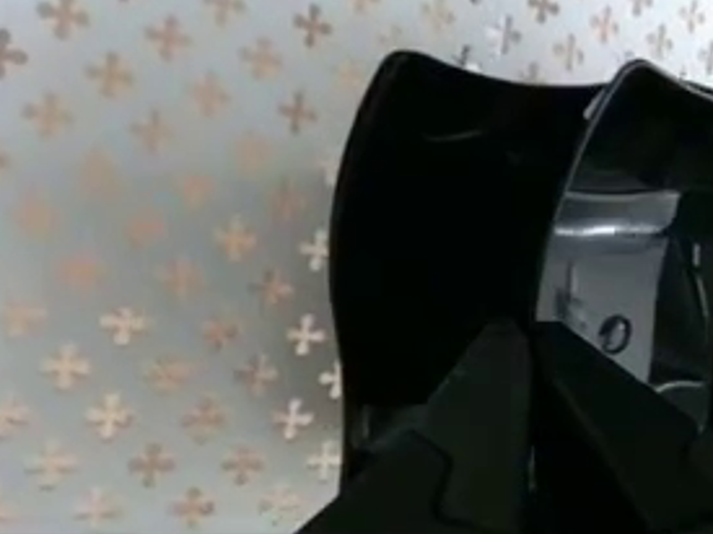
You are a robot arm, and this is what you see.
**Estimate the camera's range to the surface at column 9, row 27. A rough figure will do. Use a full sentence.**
The distance between the lens and the surface at column 9, row 27 is 14 centimeters.

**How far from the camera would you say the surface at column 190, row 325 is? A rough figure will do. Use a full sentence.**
From where the picture was taken, the surface at column 190, row 325 is about 15 centimeters away.

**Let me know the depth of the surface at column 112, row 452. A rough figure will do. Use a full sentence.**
Seen from the camera, the surface at column 112, row 452 lies at a depth of 15 centimeters.

